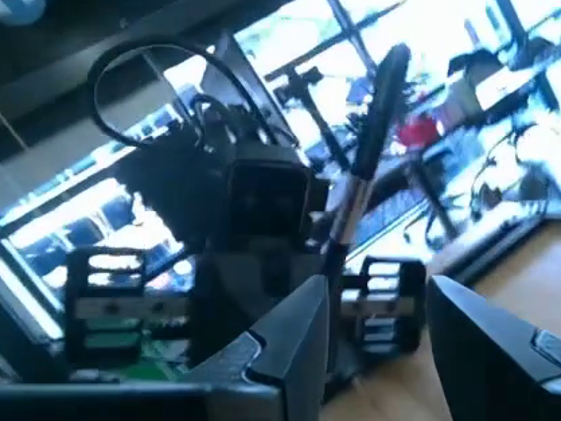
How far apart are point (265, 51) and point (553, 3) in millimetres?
2058

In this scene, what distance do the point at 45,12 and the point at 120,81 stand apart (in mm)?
585

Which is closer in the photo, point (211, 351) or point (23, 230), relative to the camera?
point (211, 351)

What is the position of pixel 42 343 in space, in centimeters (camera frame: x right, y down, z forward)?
(-29.1, 16.5, 58.4)

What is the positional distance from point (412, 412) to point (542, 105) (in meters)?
3.097

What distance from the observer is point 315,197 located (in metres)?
0.253

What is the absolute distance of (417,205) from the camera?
291.7cm

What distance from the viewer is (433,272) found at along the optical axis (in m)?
0.764

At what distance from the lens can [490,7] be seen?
2.947 m

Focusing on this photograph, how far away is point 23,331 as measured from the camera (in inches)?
23.00

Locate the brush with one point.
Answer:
(361, 151)

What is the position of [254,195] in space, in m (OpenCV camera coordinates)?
(-0.013, -0.008, 0.245)

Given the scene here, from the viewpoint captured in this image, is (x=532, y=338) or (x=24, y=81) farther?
(x=24, y=81)

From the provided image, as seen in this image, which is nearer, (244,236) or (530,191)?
(244,236)

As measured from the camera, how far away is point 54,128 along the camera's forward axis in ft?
10.248

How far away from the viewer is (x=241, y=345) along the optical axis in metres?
0.071

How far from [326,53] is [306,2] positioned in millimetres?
388

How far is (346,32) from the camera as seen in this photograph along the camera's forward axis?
3.233 meters
